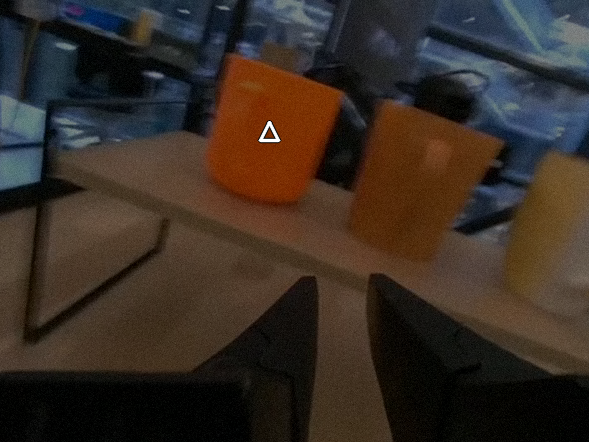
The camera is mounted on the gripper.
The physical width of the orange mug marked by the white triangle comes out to 0.080 m.
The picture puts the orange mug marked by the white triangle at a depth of 0.260 m.
